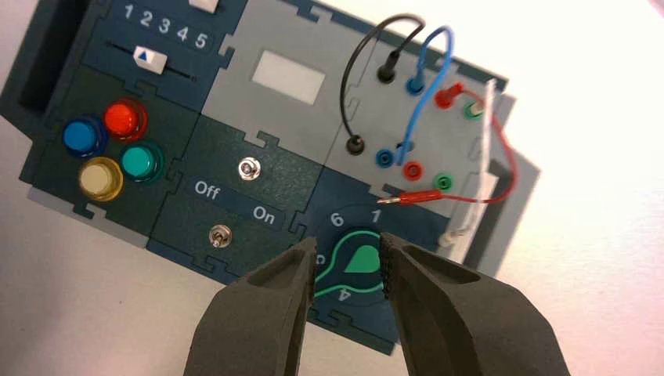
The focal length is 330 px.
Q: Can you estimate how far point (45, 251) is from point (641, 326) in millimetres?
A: Looks like 579 millimetres.
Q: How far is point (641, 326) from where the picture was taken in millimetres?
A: The camera is 303 millimetres from point (641, 326).
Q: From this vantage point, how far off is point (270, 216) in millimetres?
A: Looks like 243 millimetres.
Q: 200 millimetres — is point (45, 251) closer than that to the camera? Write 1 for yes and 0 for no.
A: 0
